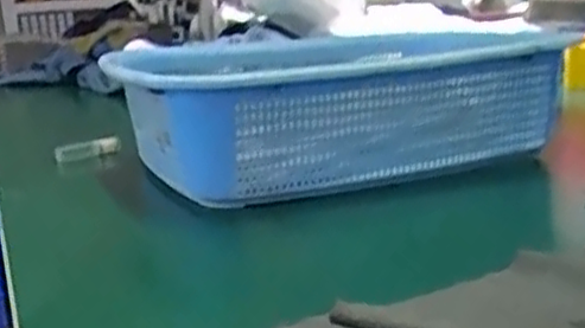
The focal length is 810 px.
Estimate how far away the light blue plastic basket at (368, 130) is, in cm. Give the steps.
Edge pixels: (99, 61), (580, 37)
Physical size ≈ 34.3 cm
Apparent size = √((580 − 99)² + (61 − 37)²) = 482 px
Depth = focal length × physical size / apparent size = 810 × 34.3 / 482 = 57.6 cm
